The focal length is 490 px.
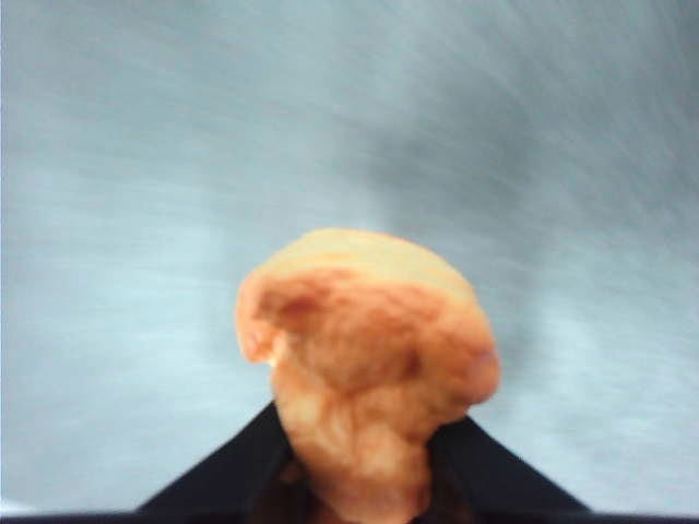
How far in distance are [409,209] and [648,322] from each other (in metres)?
0.084

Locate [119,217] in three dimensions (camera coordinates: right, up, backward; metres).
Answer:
(-0.097, 0.017, -0.201)

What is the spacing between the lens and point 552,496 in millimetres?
69

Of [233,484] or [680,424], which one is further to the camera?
[680,424]

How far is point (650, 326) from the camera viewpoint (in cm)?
15.7

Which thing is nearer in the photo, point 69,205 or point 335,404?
point 335,404

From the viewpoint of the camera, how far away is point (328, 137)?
0.554 ft

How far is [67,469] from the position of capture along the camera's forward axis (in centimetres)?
25.0

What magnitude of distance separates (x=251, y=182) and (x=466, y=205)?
78 millimetres

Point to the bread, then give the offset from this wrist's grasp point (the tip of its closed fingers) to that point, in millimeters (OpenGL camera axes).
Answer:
(366, 372), offset (0, 12, 44)

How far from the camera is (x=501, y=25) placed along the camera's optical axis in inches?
5.72

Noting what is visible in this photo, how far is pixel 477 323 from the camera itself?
0.084 meters

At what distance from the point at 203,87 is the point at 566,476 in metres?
0.190

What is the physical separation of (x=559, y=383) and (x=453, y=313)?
10.9 centimetres

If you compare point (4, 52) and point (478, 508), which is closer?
point (478, 508)

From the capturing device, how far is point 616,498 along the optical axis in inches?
6.84

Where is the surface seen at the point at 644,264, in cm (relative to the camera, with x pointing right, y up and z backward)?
(8.8, -0.1, -15.3)

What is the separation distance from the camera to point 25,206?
213 millimetres
